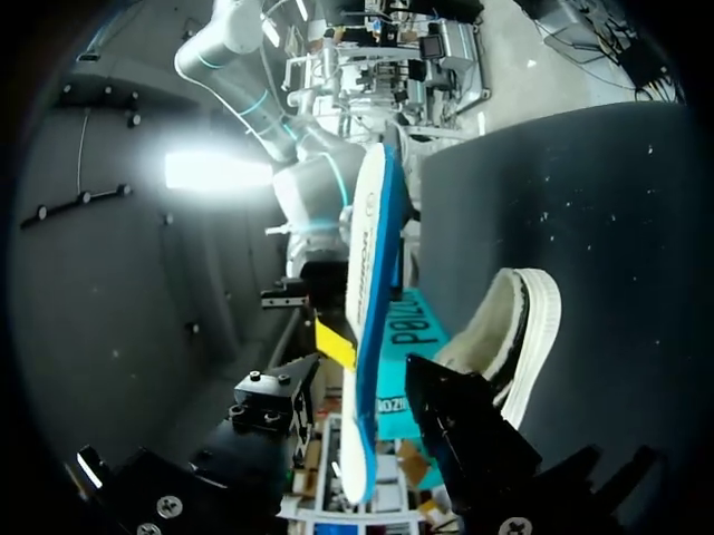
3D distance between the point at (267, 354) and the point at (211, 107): 3.8m
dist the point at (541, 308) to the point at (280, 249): 5.2m
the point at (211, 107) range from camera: 2.0m
